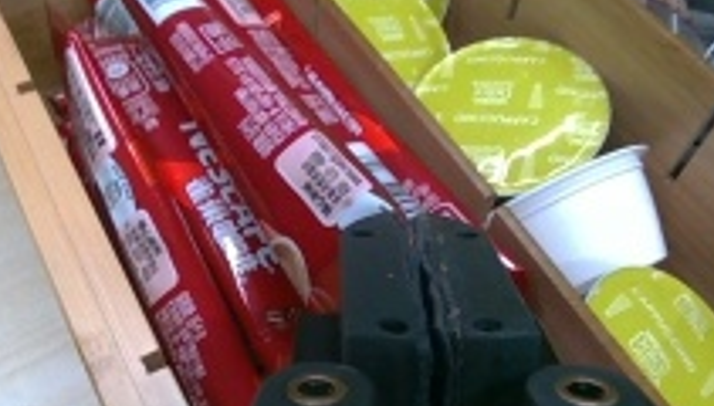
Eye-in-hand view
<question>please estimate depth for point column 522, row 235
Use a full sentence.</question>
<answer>From the viewpoint of this photo, point column 522, row 235 is 13.9 cm away.</answer>
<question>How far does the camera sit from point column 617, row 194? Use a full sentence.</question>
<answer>Point column 617, row 194 appears at a camera distance of 17.3 cm.</answer>
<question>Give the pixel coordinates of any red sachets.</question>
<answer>column 211, row 123</answer>
